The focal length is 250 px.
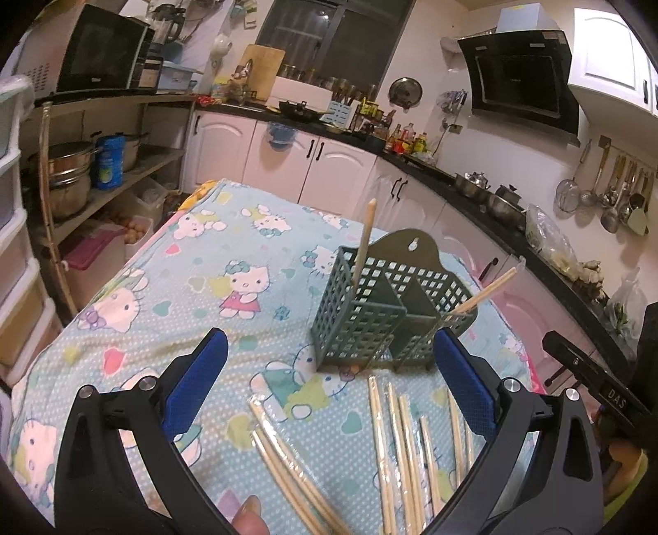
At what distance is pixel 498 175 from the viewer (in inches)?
47.40

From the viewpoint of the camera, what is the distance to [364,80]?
175.3cm

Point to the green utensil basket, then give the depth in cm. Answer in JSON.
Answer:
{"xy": [387, 313], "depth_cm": 23.8}

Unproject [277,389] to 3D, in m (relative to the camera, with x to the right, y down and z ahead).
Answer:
(-0.051, 0.128, 0.229)

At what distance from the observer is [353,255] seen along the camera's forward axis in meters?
0.28

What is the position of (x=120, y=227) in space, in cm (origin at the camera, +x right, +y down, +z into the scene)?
(-80.3, -13.4, 73.0)

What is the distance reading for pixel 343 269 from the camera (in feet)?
0.81

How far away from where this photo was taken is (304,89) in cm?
169.8

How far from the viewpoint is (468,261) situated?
77.2 centimetres

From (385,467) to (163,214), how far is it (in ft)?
4.66

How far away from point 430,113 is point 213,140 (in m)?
1.82

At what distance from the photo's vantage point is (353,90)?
1.78m

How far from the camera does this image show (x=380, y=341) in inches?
10.40

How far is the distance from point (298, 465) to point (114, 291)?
11.20 inches

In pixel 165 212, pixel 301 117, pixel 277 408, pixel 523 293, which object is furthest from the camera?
pixel 301 117

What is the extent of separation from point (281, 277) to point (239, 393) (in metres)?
0.20

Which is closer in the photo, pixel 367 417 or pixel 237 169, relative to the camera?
pixel 367 417

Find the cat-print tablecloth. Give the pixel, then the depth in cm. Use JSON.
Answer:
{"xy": [173, 296], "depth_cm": 27.2}

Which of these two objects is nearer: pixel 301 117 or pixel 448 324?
pixel 448 324
